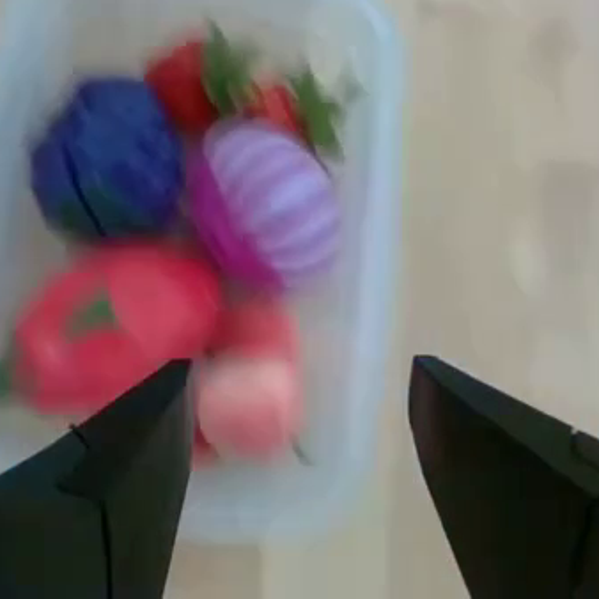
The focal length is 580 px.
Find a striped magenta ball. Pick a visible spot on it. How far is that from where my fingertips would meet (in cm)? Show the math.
Where the fingertips would meet: at (298, 381), depth ~ 10.9 cm
Striped magenta ball: at (264, 210), depth ~ 16.8 cm
Forward = object depth - fingertip depth = 16.8 - 10.9 = 5.9 cm
Right of the fingertips ~ -0.4 cm
Down from the fingertips ~ -4.0 cm
Total distance = sqrt(forward**2 + right**2 + down**2) = sqrt(5.9**2 + (-0.4)**2 + (-4.0)**2) = 7.1 cm
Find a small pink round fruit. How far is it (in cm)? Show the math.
Location: (248, 387)
Edge pixels: (249, 358), (249, 456)
Span in pixels = 456 - 358 = 98 px
Real span ~ 2.8 cm
Depth = focal length * real span / span in pixels = 580 * 2.8 / 98 = 16.6 cm
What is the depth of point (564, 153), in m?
0.25
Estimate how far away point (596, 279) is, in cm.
24.1
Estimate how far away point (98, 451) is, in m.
0.07
